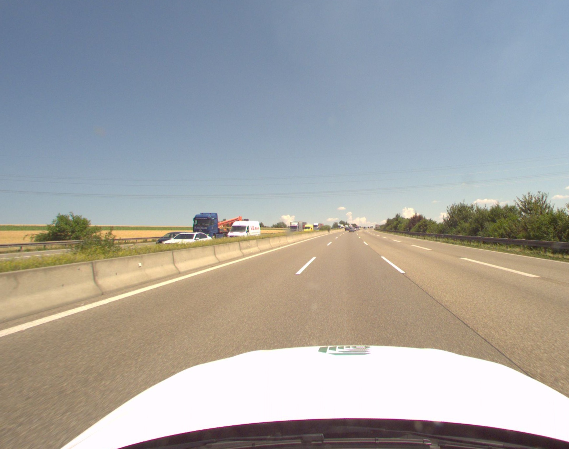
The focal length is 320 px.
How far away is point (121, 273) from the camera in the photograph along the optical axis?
9300 mm

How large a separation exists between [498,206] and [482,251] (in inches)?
531

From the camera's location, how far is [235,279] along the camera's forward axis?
10.1 metres

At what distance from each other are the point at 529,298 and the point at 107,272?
9.92 m

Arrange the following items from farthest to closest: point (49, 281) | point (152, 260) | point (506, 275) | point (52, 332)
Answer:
1. point (152, 260)
2. point (506, 275)
3. point (49, 281)
4. point (52, 332)

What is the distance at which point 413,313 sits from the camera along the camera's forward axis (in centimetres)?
530

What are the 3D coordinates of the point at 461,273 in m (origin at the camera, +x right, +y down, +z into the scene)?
(5.89, 1.61, 9.67)

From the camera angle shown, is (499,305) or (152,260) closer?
(499,305)

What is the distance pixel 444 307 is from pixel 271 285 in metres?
4.58

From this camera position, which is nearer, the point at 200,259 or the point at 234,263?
the point at 200,259

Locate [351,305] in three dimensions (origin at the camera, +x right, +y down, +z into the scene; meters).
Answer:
(1.38, 1.59, 6.21)

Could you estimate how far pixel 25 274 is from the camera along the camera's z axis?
6.90 m

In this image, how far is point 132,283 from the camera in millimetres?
9536

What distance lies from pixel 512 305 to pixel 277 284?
18.8 feet

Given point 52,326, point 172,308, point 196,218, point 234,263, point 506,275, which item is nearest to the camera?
point 52,326

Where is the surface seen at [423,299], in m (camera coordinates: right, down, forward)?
(2.98, 1.58, 6.34)

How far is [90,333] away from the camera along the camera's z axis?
5.32 m

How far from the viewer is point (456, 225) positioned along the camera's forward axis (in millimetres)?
37364

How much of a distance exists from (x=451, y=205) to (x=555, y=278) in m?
36.9

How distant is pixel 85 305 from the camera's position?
24.4ft

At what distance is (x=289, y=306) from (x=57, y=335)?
354 centimetres

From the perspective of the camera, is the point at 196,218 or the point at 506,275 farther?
the point at 196,218

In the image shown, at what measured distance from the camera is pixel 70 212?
44580 millimetres
